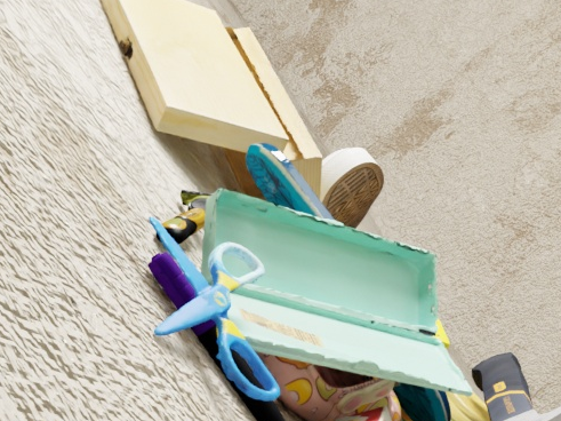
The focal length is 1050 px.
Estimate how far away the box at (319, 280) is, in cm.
70.9
